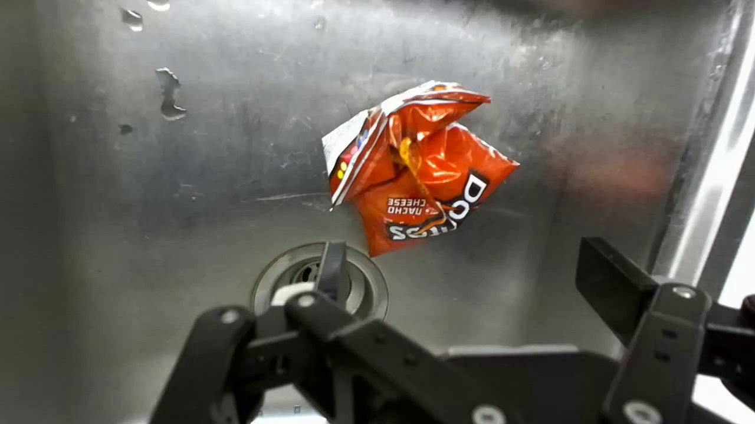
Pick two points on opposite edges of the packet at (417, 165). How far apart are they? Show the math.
Actual span ~ 11.4 cm
Endpoints: (332, 204), (478, 138)
Span in pixels = sqrt((478 - 332)**2 + (204 - 138)**2) = 160 px
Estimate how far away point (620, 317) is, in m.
0.133
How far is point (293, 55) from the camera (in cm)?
29.3
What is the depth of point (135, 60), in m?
0.274
